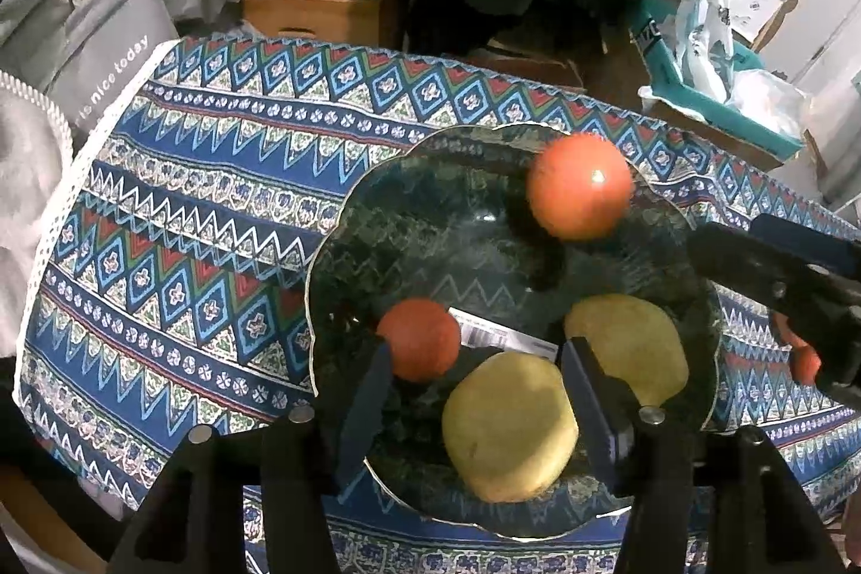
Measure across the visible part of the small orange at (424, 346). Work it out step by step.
Physical span ~ 4.3 cm
Edges: (405, 299), (437, 376)
Apparent span = sqrt((437 - 405)**2 + (376 - 299)**2) = 83 px
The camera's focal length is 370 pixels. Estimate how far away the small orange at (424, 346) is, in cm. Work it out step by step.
Distance from the camera = focal length * physical span / apparent span = 370 * 4.3 / 83 = 19.2 cm
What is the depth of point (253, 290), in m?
0.20
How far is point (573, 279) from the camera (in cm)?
24.6
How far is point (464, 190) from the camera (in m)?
0.26
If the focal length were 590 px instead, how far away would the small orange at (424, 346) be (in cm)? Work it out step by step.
Distance from the camera = focal length * physical span / apparent span = 590 * 4.3 / 83 = 30.6 cm
